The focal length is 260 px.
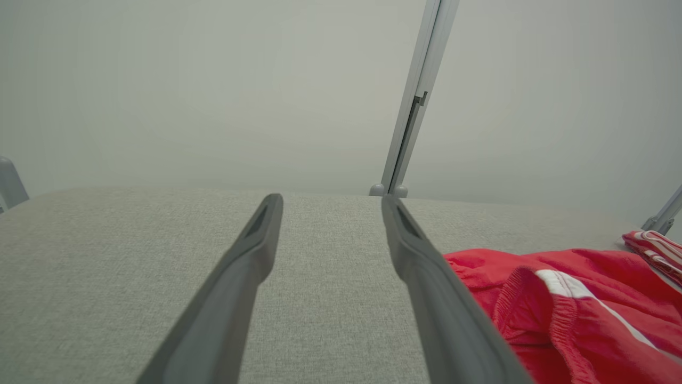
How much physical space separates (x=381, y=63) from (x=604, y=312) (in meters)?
0.559

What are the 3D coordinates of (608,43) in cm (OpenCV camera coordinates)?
(65.8, -34.5, 60.4)

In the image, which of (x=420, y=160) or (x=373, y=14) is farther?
(x=420, y=160)

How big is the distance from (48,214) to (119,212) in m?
0.085

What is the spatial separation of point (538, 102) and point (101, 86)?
1.045 meters

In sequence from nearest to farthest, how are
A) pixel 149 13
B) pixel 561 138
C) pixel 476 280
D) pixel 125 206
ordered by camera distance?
1. pixel 476 280
2. pixel 125 206
3. pixel 149 13
4. pixel 561 138

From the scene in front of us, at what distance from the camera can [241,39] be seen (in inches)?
21.28

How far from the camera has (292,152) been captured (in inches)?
26.47

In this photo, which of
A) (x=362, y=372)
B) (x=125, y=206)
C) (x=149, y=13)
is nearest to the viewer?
(x=362, y=372)

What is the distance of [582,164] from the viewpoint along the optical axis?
0.774 meters

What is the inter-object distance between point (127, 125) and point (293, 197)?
0.494 m

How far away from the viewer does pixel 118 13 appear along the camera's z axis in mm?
493

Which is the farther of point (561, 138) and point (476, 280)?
point (561, 138)

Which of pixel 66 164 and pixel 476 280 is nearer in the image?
pixel 476 280

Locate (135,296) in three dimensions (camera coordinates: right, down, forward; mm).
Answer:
(-175, 97, 220)

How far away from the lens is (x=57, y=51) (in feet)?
1.675

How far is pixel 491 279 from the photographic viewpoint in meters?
0.243

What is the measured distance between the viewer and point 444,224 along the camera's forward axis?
1.244ft

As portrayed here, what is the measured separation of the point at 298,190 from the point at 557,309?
613 mm

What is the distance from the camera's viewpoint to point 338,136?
0.664m

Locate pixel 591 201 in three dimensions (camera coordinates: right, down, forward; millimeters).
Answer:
(845, 58, 851)

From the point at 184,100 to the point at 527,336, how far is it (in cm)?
70.3

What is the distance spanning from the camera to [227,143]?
0.645 meters
